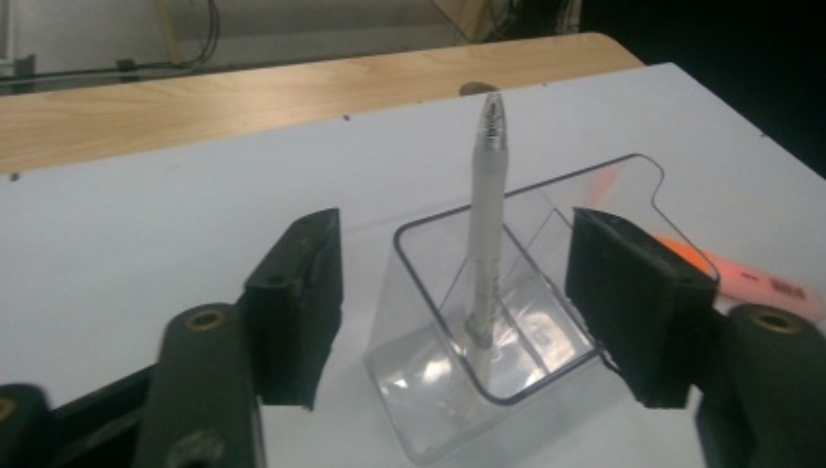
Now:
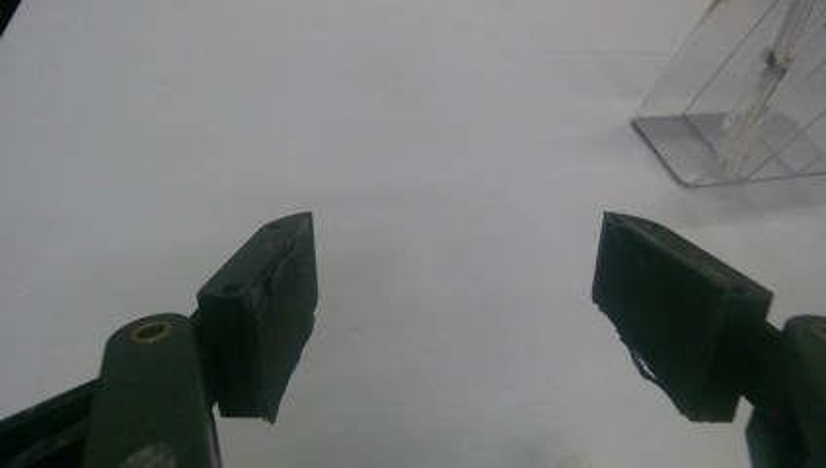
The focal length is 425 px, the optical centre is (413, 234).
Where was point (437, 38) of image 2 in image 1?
[114, 269]
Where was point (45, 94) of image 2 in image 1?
out of view
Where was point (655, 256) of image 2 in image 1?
on the gripper
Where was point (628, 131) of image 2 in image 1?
[361, 371]
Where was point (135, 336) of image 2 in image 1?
on the gripper
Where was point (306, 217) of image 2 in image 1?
on the gripper
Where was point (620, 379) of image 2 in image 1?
out of view
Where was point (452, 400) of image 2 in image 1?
out of view
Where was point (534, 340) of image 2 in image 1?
out of view
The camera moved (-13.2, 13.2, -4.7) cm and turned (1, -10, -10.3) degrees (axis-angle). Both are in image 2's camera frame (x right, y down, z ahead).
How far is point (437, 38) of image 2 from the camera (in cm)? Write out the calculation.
Same point in image 1: (114, 269)
Lens distortion: small
With the camera's turn undone = (114, 269) rotated by (-1, 10, 10.3) degrees = (211, 230)
Shift in x = 211 - 437 = -226 px
Pixels from centre = 211 - 413 = -202 px
Depth = (focal length · move right - pixels from centre · move ahead) / shift = (425 · (-13.2) - (-202) · (-4.7)) / (-226) = (-5610 - 949.4) / (-226) = -6559.4 / (-226) = 29.0 cm
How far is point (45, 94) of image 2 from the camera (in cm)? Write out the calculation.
Same point in image 1: out of view, so can't triangulate
Estimated depth ≈ 20.2 cm
